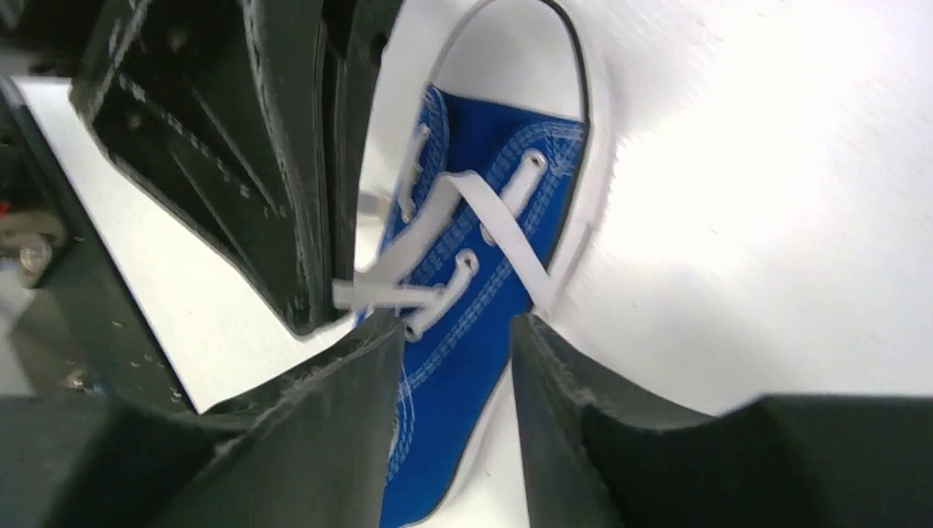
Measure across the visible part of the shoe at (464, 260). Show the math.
Real size: about 7.7 cm
Edge pixels: (387, 225), (552, 302)
Apparent size = sqrt((552 - 387)^2 + (302 - 225)^2) = 182 px
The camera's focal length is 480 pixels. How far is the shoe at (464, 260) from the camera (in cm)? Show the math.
Distance from the camera = focal length * real size / apparent size = 480 * 7.7 / 182 = 20.3 cm
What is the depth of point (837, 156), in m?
0.18
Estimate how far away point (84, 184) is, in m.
0.36
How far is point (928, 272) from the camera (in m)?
0.17
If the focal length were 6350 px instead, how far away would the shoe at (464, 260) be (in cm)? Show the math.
Distance from the camera = focal length * real size / apparent size = 6350 * 7.7 / 182 = 268.7 cm
